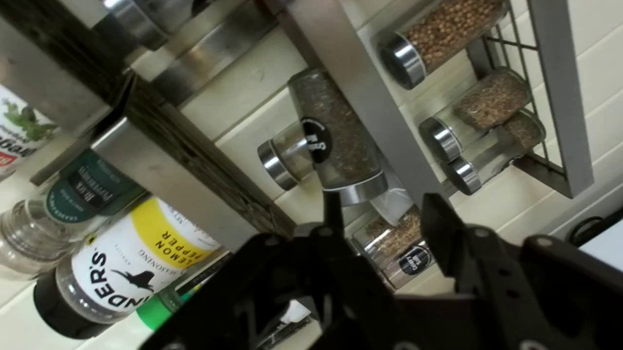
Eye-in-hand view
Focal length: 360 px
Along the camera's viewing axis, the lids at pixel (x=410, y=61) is 25.4 centimeters out.
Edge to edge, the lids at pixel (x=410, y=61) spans 4.3 centimeters.
